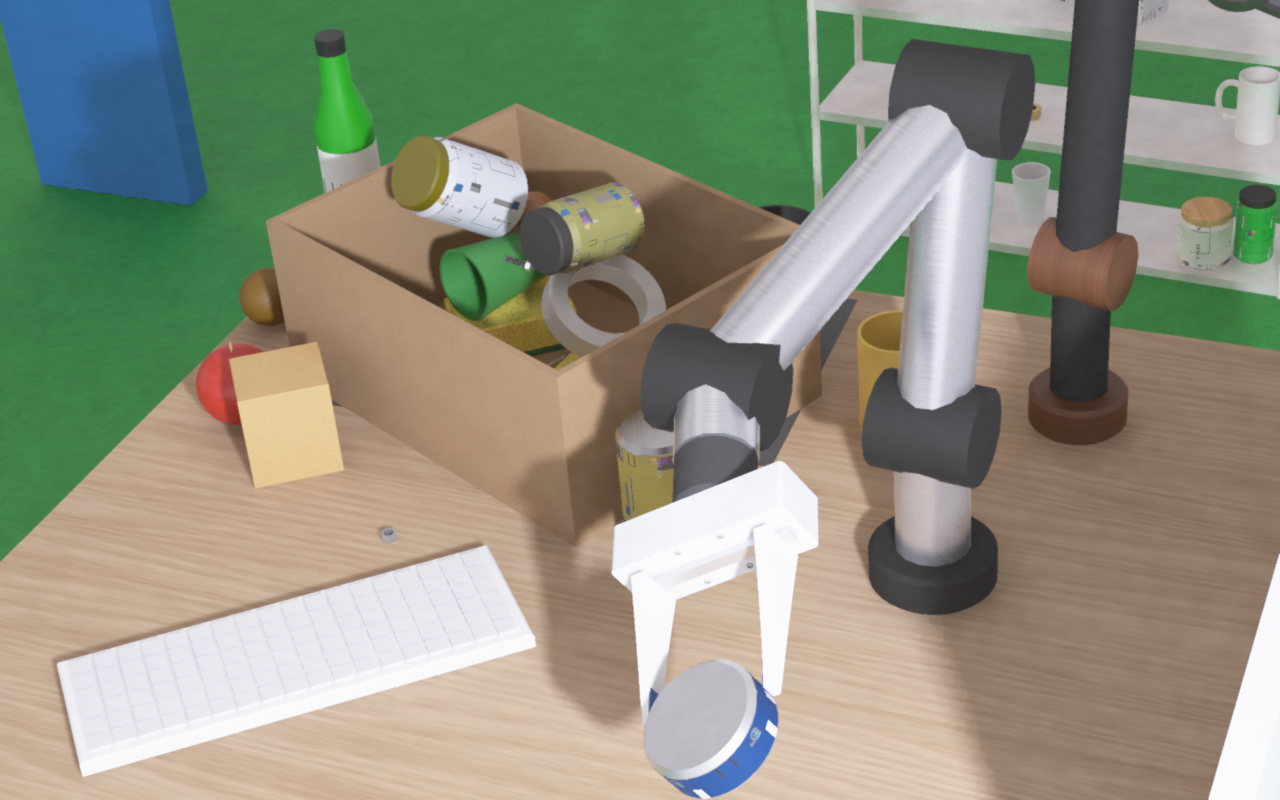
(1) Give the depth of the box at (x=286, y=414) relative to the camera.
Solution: Roughly 1.99 m.
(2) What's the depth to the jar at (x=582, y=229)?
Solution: Roughly 2.02 m.
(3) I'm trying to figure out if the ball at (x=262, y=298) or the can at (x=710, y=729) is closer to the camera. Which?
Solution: The can.
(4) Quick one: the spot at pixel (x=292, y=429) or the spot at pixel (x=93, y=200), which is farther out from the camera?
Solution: The spot at pixel (x=93, y=200).
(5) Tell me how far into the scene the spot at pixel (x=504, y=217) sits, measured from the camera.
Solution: Roughly 2.12 m.
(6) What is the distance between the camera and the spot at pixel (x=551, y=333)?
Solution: Roughly 2.15 m.
